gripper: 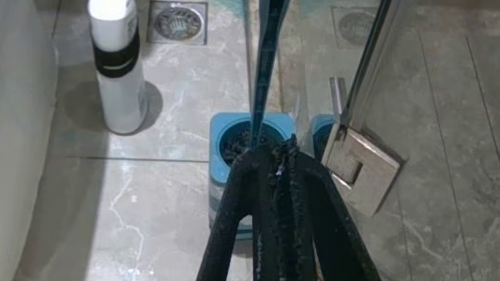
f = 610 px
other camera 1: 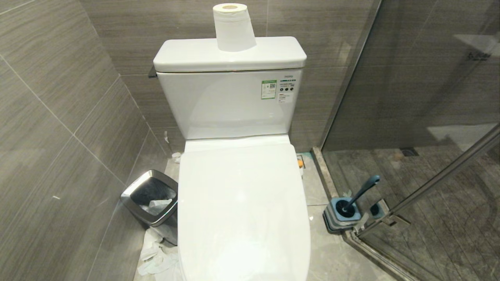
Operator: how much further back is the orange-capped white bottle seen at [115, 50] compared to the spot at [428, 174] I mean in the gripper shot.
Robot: 0.250 metres
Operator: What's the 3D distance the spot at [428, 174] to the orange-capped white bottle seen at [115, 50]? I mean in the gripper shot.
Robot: 0.409 metres
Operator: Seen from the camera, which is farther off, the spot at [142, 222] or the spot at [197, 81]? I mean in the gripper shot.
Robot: the spot at [197, 81]
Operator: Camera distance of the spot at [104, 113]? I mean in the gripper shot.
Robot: 0.818 metres
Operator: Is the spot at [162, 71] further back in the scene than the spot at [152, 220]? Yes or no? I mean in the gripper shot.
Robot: yes
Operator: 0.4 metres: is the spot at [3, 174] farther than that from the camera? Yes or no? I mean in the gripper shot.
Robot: yes
